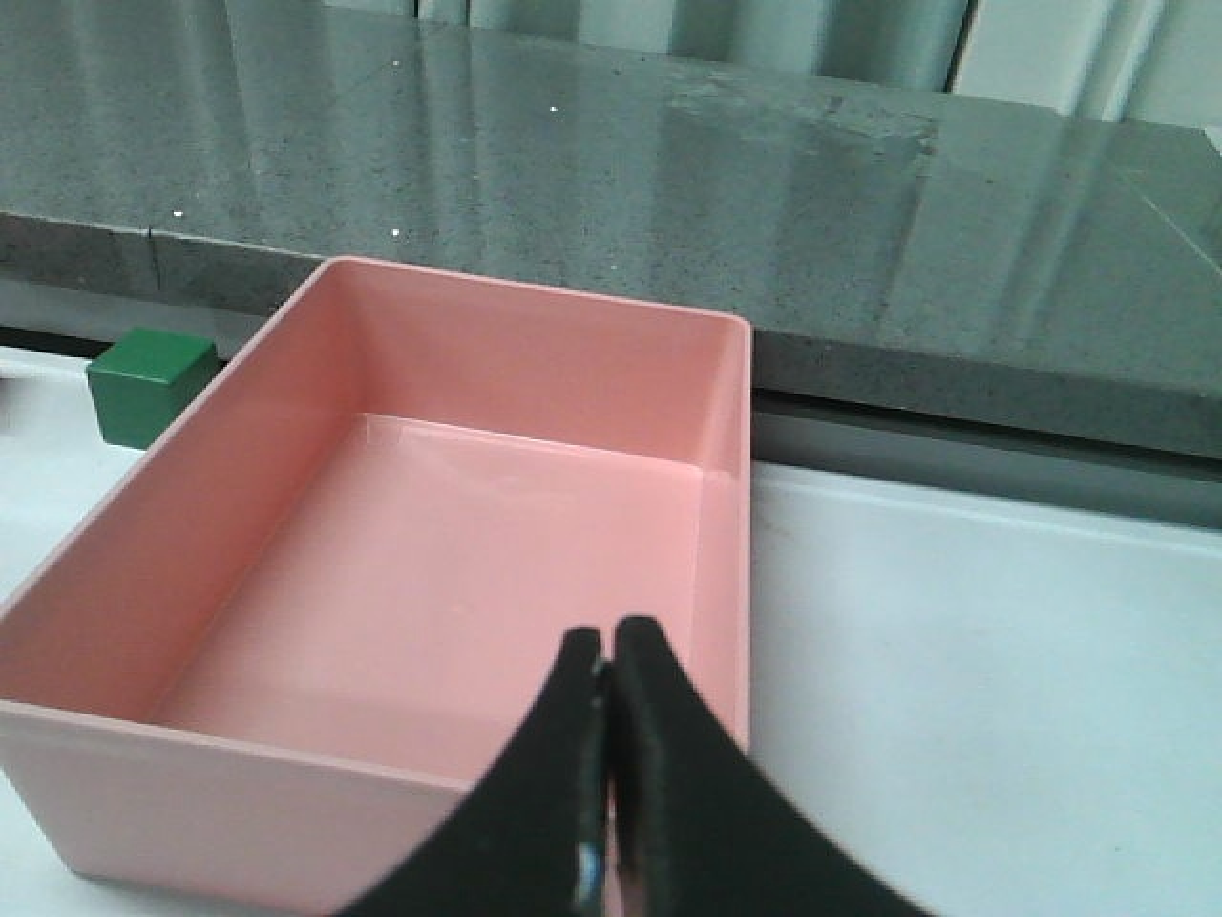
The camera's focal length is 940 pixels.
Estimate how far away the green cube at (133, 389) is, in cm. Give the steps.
True span ≈ 6.7 cm
Edge pixels: (100, 423), (186, 337)
Span in pixels = sqrt((186 - 100)^2 + (423 - 337)^2) = 122 px
Depth = focal length * true span / span in pixels = 940 * 6.7 / 122 = 51.6 cm
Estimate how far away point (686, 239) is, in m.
0.633
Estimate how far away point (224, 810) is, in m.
0.293
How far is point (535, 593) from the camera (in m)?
0.470
